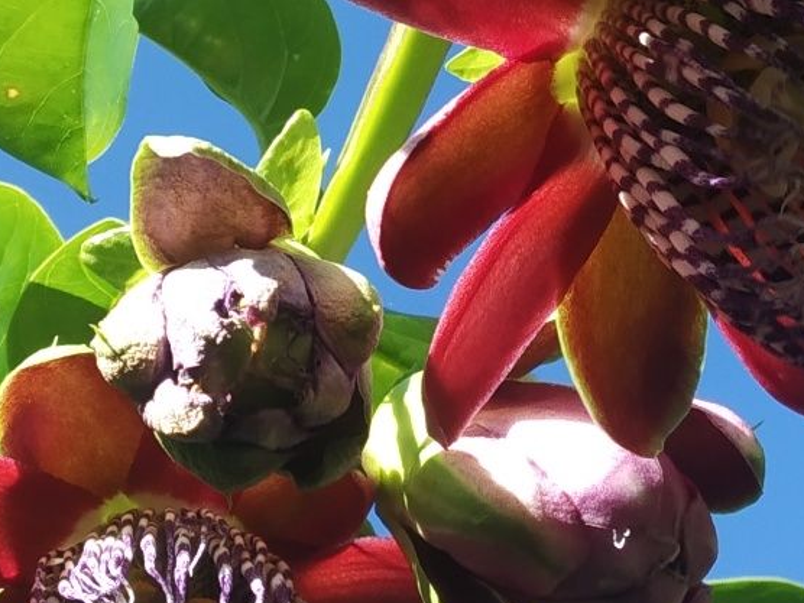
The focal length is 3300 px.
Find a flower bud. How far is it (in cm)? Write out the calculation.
Location: (571, 514)
Edge pixels: (366, 450), (713, 557)
Size in pixels = √((713 - 366)² + (557 - 450)²) = 363 px
True size ≈ 4.6 cm
Distance = focal length × true size / size in pixels = 3300 × 4.6 / 363 = 41.8 cm
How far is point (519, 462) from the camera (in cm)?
41.8
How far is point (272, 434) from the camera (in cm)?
40.3
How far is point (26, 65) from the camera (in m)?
0.526
